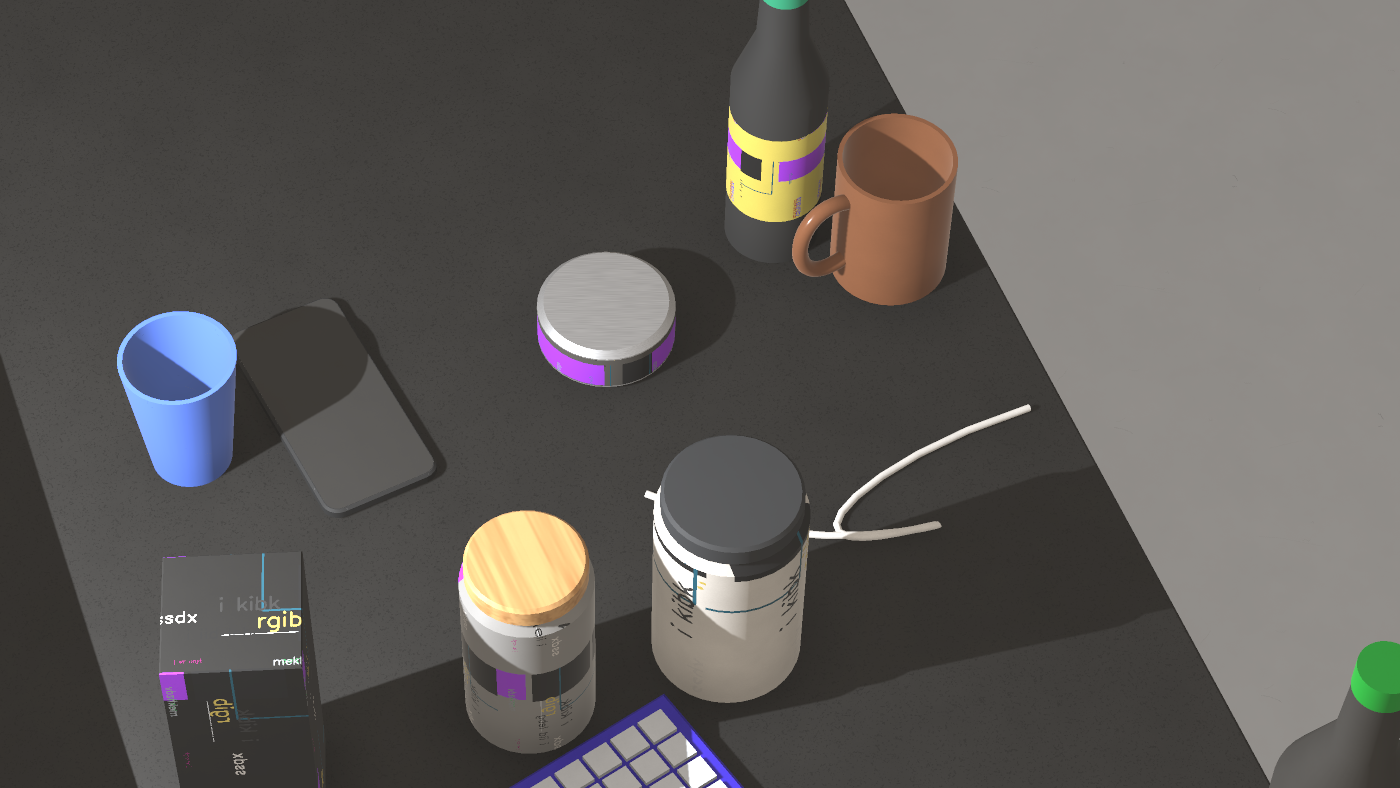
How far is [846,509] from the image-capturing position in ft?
6.798

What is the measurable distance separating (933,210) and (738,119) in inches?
5.14

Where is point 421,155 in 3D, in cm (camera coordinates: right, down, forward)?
(-17.9, -15.4, 224.0)

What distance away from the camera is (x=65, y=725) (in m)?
1.974

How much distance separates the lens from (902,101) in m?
3.302

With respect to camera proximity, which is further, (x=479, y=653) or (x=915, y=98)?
(x=915, y=98)

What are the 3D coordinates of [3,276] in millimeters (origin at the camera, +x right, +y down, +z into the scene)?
(-435, -73, 2172)

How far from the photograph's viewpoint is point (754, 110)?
2085 mm

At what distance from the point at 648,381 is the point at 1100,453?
3.280 feet

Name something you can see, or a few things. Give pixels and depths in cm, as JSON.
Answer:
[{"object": "cup", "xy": [182, 394], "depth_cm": 208.3}]

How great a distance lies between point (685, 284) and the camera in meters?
2.179

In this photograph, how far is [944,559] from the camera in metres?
2.056

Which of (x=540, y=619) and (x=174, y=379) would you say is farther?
(x=174, y=379)

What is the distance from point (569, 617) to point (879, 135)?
433 millimetres

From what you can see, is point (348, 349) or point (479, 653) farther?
point (348, 349)

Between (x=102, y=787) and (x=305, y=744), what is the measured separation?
0.173 m

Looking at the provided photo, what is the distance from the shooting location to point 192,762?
6.047 feet

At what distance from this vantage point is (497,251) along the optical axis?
2.193 m
